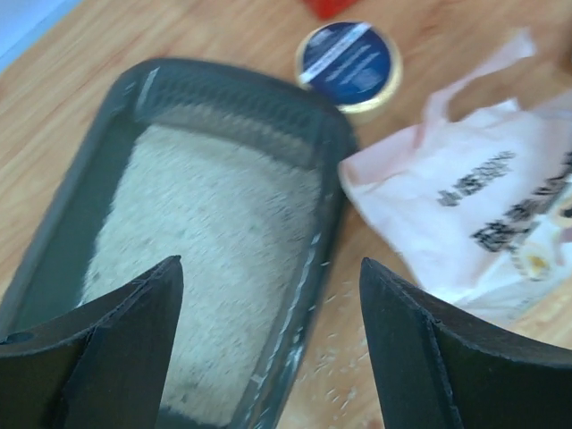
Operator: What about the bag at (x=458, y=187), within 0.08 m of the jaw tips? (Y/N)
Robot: N
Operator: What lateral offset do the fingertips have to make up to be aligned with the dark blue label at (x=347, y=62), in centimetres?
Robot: 7.5 cm right
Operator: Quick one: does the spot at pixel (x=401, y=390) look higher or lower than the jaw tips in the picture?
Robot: lower
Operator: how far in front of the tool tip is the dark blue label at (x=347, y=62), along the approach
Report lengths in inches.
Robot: roughly 11.4 in
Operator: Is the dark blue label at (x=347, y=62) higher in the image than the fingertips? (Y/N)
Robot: Y
